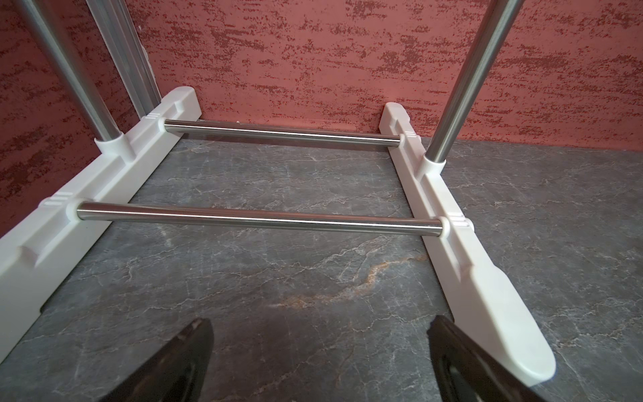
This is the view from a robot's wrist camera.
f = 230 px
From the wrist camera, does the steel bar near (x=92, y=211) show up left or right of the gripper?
Left.

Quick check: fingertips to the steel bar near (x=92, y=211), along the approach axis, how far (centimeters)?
11.4 centimeters.

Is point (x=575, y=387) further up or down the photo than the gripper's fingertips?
Down.

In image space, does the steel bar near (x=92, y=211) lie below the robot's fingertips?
No.

